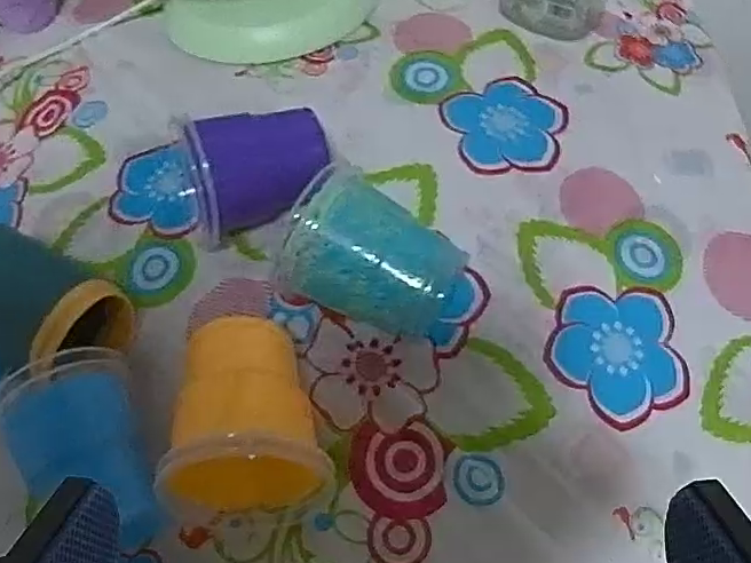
The blue cup seen at (x=61, y=414) lies at roughly 28 centimetres from the camera.
The camera is separated from the purple cup seen at (x=252, y=161) by 37 centimetres.
From one end to the other, the yellow cup seen at (x=245, y=439) is roughly 9 centimetres.
The distance from the camera to the yellow cup seen at (x=245, y=439) is 26 centimetres.
